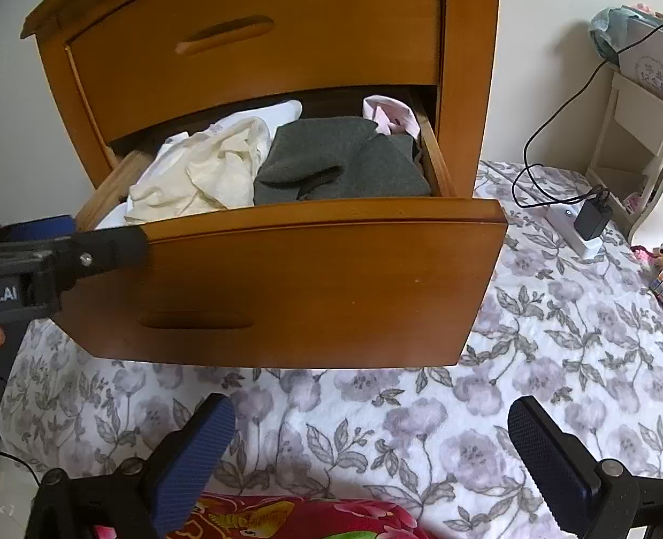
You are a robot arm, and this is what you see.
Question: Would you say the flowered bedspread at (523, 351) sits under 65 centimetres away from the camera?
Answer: yes

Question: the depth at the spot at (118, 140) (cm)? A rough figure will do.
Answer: approx. 33 centimetres

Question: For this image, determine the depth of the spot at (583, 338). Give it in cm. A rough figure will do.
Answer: approx. 34 centimetres

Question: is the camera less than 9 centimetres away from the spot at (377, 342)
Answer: no

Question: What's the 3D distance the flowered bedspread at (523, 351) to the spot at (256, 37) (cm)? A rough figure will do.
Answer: approx. 45 centimetres

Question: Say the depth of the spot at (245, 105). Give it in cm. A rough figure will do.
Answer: approx. 32 centimetres

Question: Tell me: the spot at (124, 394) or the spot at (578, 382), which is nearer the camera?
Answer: the spot at (578, 382)

